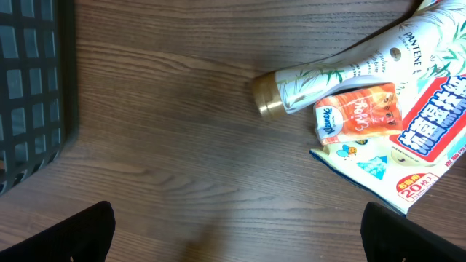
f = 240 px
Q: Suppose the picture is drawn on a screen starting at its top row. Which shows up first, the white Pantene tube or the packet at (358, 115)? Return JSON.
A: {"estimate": "the white Pantene tube"}
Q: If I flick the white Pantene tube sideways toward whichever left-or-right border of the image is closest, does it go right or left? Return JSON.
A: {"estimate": "right"}
